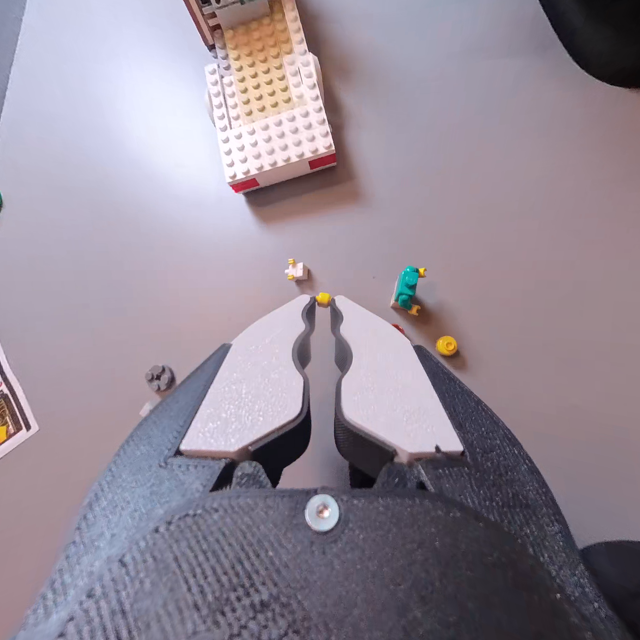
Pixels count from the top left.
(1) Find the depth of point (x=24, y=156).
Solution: About 21.5 centimetres.
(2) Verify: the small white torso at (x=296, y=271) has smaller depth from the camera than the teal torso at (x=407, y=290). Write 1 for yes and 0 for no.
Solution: 0
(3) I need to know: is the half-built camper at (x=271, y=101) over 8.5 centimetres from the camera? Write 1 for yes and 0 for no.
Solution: 1
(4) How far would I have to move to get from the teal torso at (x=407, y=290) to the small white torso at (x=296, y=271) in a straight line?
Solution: About 6.6 centimetres.
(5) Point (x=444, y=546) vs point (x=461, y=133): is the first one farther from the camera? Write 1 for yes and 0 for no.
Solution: 0
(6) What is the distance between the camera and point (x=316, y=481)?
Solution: About 15.8 centimetres.
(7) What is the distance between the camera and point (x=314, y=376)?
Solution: About 16.5 centimetres.
